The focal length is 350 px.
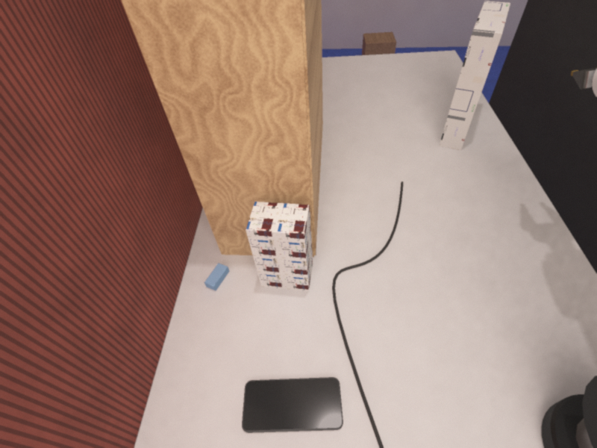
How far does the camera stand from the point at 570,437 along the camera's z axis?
464 millimetres

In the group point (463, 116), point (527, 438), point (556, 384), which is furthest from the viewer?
point (463, 116)

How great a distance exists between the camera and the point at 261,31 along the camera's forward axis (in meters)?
0.399

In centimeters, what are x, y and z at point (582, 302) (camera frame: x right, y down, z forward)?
(51.3, 14.2, 62.4)

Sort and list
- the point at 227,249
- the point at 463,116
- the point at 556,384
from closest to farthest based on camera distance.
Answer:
the point at 556,384 → the point at 227,249 → the point at 463,116

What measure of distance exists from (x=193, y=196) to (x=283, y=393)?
465mm

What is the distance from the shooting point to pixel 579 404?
489 millimetres

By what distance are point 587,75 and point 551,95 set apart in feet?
2.386

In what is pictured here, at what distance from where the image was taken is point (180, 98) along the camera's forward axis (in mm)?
472

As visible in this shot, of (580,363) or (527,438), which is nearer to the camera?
(527,438)

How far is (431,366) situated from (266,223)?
0.358 meters

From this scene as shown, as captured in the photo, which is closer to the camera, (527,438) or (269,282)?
(527,438)

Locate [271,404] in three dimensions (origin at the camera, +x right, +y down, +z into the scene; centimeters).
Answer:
(-4.3, 28.1, 53.9)

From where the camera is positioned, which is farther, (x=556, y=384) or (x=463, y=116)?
(x=463, y=116)

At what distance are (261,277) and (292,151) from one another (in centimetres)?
25.9

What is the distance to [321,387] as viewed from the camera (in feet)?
1.808

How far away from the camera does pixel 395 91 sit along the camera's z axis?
3.760ft

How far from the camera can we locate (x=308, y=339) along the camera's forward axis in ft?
2.008

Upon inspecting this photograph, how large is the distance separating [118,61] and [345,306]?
0.546 meters

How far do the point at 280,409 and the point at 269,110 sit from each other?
44.7 centimetres

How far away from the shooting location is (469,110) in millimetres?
841

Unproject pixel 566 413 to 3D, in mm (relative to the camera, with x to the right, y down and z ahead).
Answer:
(374, 264, 483)

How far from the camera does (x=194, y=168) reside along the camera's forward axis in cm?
56.5
